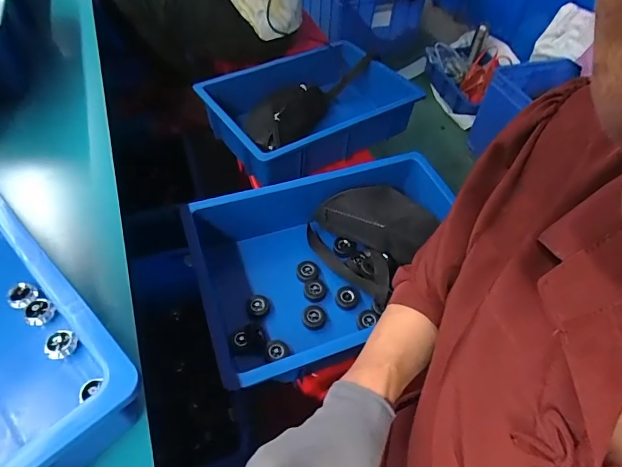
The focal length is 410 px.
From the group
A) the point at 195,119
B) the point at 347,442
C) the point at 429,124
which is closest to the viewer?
the point at 347,442

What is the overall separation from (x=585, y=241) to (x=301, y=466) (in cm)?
23.1

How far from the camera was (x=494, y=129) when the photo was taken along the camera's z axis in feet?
5.051

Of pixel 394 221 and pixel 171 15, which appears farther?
pixel 171 15

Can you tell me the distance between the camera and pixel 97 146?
1.944 feet

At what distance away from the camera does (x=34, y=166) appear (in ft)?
2.031

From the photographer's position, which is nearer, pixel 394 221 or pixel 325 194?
pixel 394 221

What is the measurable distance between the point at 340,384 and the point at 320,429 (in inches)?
1.90

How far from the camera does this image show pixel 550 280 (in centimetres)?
19.1

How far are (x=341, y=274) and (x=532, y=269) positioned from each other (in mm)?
458

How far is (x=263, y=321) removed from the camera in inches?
25.55

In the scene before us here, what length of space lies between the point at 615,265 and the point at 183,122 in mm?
1168

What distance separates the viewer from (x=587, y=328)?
181 millimetres

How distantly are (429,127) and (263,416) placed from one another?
57.06 inches

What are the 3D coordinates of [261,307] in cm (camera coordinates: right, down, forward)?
(-8.0, 11.8, 65.7)

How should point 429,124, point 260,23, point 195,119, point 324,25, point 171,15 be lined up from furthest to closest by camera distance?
point 324,25, point 429,124, point 195,119, point 260,23, point 171,15

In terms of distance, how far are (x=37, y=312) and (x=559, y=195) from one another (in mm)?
426

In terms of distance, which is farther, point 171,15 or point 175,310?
point 175,310

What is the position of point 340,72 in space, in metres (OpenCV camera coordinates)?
(0.077, -0.425, 1.086)

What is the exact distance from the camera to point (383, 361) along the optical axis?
36.9 centimetres

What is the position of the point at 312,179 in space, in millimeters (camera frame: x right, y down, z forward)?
(2, -92, 707)

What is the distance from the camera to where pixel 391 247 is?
2.211 ft

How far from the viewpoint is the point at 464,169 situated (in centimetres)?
162.6
